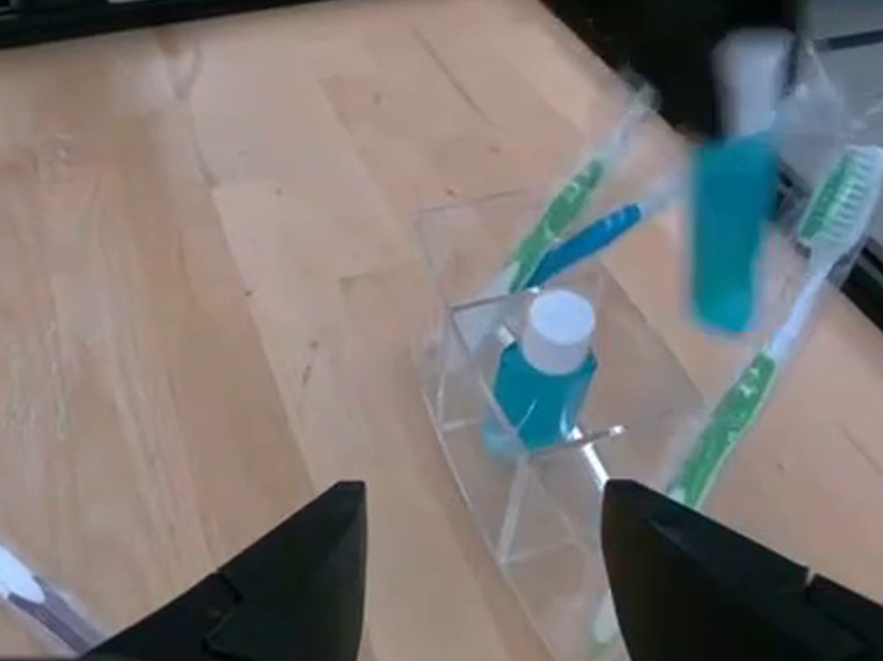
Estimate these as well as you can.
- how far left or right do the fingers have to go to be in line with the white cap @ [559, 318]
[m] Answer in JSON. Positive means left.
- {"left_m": -0.041}
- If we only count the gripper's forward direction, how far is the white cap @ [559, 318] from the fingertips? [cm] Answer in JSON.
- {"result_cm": 16.1}
